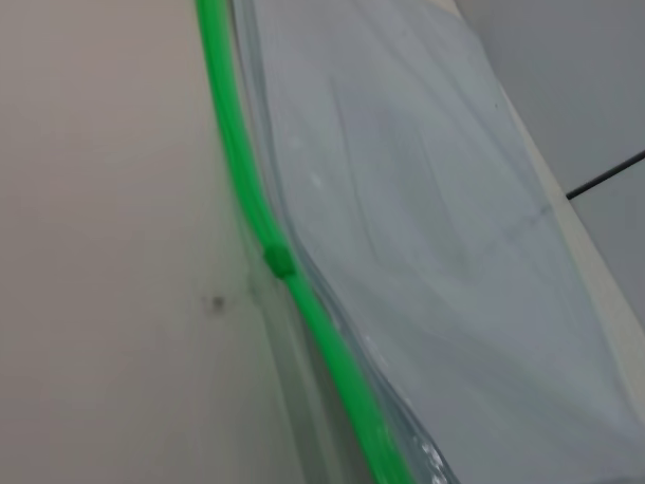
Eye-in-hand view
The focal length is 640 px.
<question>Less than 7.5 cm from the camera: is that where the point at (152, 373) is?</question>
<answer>No</answer>
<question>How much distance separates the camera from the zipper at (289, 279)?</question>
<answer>Approximately 21.4 cm</answer>
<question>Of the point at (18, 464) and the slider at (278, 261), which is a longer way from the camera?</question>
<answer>The slider at (278, 261)</answer>
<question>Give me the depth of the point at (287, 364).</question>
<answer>Approximately 19.7 cm</answer>
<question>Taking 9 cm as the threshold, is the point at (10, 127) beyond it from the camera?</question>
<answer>Yes</answer>
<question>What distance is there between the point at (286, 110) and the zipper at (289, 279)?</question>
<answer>Approximately 7.7 cm</answer>
